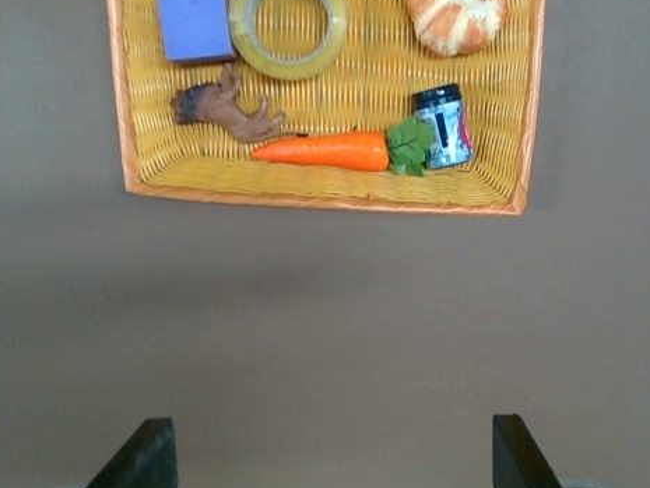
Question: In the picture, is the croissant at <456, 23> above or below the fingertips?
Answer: The croissant at <456, 23> appears above the fingertips in the picture.

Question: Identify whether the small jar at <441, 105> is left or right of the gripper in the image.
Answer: Easy: right.

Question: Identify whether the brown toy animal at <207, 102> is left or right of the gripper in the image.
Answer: Easy: left.

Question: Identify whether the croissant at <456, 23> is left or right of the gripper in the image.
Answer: Easy: right.

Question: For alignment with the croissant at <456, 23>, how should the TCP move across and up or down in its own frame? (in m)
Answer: The gripper should go 0.095 m right and 0.211 m up.

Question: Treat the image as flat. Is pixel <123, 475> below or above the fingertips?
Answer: In the image, pixel <123, 475> is below the fingertips.

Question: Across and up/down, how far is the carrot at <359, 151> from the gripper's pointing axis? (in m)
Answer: The sideways and vertical offset from the gripper's axis to the carrot at <359, 151> is 0.004 m right and 0.091 m up.

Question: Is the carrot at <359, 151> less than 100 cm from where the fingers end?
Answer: yep

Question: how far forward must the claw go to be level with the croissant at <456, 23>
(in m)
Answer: That'd be 0.372 m.

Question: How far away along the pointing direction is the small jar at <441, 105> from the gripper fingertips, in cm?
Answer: The small jar at <441, 105> is 38.5 cm ahead.

